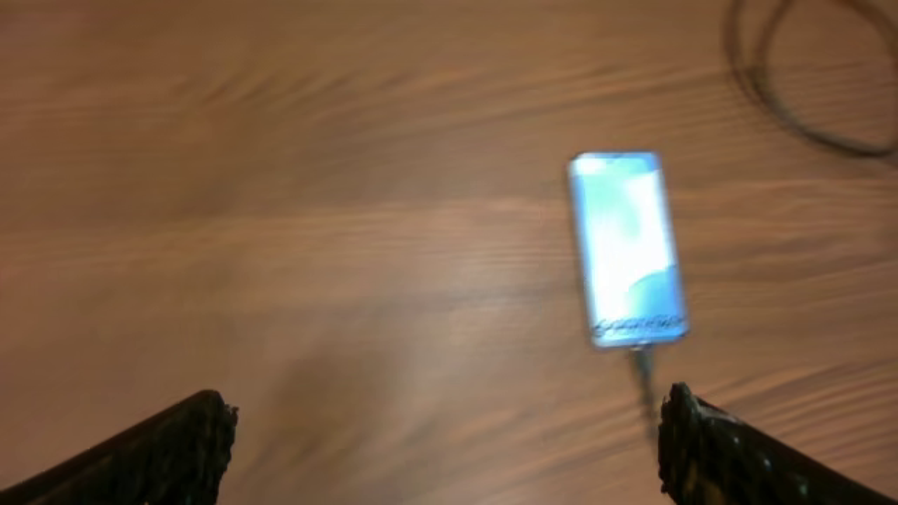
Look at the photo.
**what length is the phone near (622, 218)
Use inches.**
Lengthwise, the phone near (622, 218) comes in at around 6.4 in.

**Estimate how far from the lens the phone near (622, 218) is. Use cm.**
The camera sees the phone near (622, 218) at a depth of 38.2 cm.

